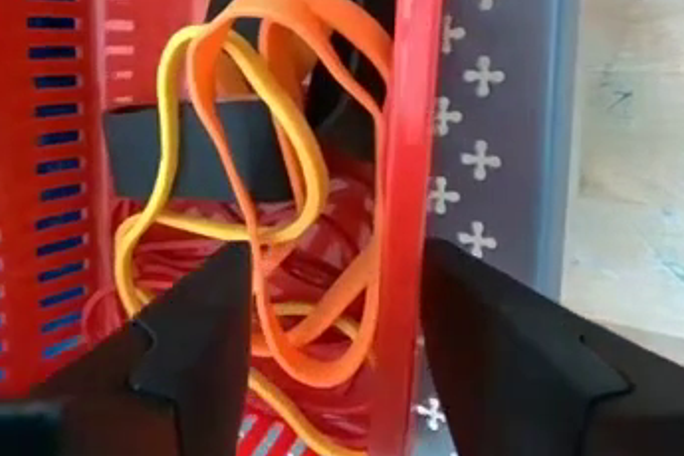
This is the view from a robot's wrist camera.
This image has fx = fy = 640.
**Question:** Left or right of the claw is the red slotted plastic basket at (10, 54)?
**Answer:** Hmm, left.

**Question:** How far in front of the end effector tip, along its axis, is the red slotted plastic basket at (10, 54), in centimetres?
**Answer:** Around 7.1 cm to go.

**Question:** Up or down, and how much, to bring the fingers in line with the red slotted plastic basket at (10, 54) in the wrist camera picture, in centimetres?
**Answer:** Just 2.1 cm up.

